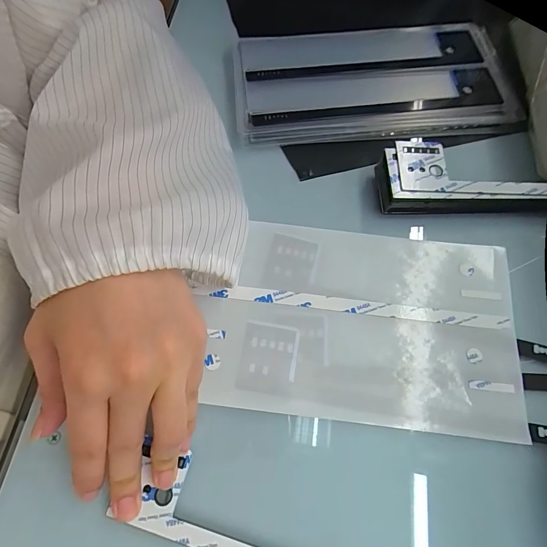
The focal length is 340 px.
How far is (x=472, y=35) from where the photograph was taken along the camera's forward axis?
31.8 cm

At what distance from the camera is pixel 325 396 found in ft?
0.703

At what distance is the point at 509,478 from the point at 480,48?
14.06 inches

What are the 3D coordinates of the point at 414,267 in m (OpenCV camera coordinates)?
(0.104, -0.004, 0.248)

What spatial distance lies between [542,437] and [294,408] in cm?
15.5

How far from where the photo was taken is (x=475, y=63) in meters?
0.308

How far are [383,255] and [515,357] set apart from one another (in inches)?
4.31

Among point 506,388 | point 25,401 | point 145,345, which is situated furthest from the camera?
point 25,401

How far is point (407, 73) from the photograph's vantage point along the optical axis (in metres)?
0.303

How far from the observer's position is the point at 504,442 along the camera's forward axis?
8.18 inches

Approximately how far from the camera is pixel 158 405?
16.9 centimetres

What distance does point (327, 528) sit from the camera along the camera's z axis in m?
0.194

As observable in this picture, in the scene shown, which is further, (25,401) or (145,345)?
(25,401)

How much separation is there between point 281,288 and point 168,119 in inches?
5.28

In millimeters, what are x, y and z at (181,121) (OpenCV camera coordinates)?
(-63, -104, 230)

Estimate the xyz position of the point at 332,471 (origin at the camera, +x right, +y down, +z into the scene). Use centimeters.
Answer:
(3.6, 12.0, 20.4)

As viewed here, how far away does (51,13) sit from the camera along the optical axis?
8.03 inches

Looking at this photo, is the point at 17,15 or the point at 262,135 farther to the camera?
the point at 262,135

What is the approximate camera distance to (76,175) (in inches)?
7.02

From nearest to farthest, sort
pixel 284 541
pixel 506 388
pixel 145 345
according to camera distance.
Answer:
pixel 145 345
pixel 284 541
pixel 506 388

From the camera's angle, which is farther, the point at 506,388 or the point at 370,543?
the point at 506,388

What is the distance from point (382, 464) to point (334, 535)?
48 millimetres

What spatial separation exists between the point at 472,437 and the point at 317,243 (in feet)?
0.524
